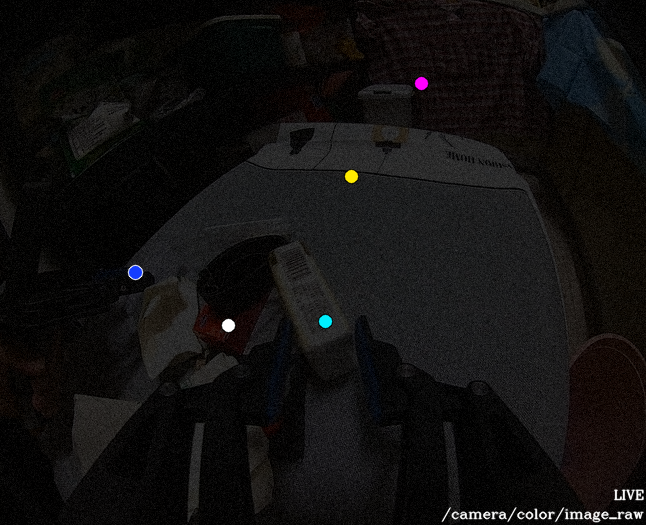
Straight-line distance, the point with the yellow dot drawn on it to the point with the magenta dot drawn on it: 84.4 cm.
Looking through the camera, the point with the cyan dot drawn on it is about 11.5 cm away.
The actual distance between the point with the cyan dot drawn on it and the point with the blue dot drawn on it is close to 19.7 cm.
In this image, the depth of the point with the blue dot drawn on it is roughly 18.9 cm.
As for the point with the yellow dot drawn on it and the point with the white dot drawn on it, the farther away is the point with the yellow dot drawn on it.
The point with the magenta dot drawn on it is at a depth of 75.4 cm.
